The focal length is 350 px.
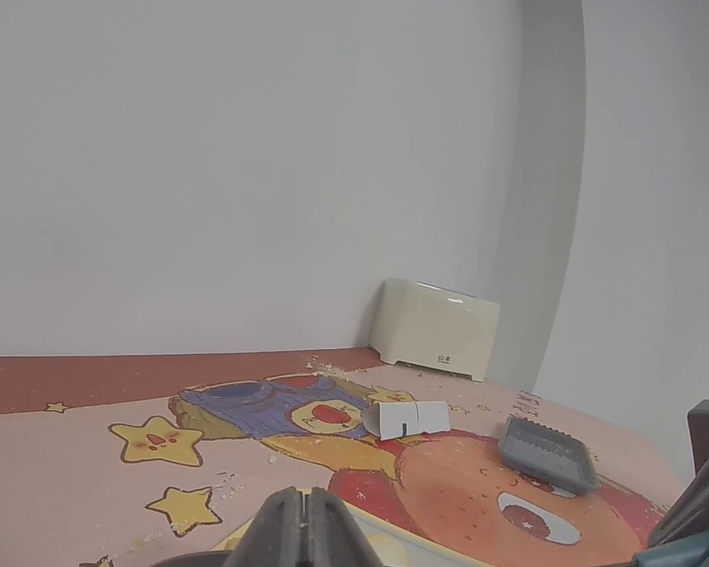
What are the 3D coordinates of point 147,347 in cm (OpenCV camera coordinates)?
(-21.9, 6.6, 32.2)

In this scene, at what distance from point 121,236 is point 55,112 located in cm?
12.8

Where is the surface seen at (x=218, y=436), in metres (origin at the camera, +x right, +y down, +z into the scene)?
(-0.095, 0.109, 0.219)

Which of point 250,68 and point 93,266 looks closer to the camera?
point 93,266

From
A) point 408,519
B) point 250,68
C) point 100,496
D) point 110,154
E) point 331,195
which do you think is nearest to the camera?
point 100,496

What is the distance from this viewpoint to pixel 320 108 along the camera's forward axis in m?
0.467

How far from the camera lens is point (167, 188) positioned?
31.2cm

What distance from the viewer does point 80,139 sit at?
0.763 ft

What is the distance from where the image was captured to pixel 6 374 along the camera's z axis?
7.02 inches

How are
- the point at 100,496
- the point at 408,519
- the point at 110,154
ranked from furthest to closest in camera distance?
1. the point at 110,154
2. the point at 408,519
3. the point at 100,496

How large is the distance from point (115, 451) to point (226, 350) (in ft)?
0.855

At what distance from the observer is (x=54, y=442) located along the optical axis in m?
0.141

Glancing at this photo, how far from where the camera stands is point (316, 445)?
25.0 centimetres

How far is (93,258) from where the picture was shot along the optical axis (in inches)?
10.30

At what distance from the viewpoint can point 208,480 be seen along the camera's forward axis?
166 millimetres

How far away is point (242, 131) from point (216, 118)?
0.118ft

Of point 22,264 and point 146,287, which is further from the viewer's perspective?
point 146,287

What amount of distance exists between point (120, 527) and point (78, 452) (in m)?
0.066

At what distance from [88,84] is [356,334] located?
1.849 ft

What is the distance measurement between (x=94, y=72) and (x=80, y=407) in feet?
0.926

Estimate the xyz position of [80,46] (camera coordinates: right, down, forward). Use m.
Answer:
(-0.223, -0.214, 0.210)

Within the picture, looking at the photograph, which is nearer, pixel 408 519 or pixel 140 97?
pixel 408 519

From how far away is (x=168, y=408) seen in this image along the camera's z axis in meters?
0.233
